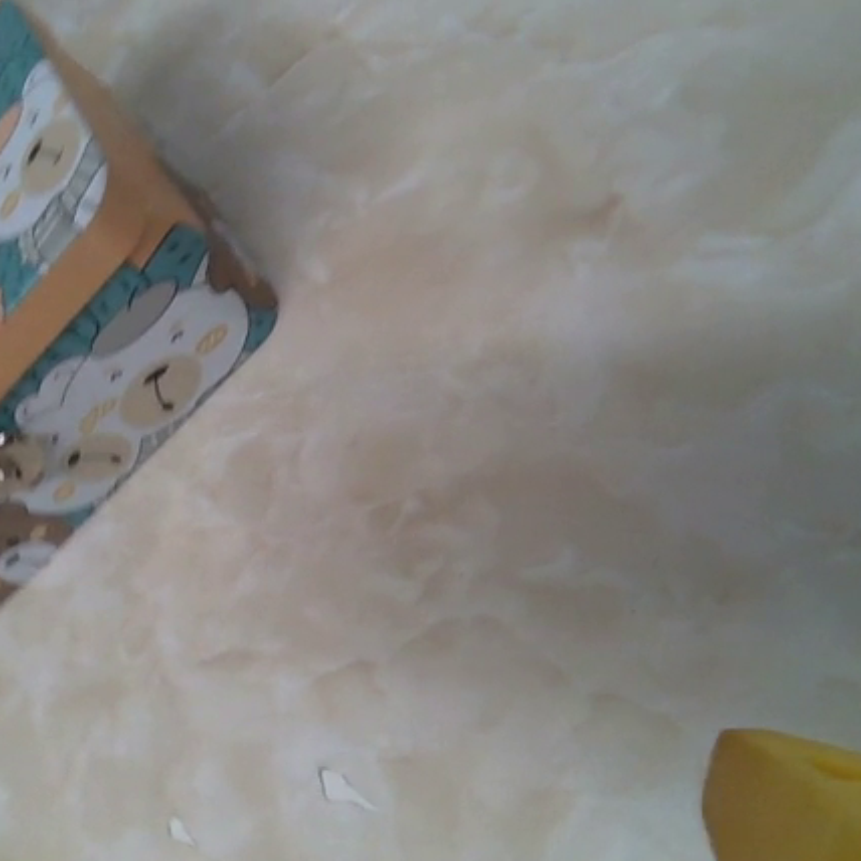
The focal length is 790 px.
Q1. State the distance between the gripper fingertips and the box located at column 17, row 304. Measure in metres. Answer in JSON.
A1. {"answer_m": 0.148}

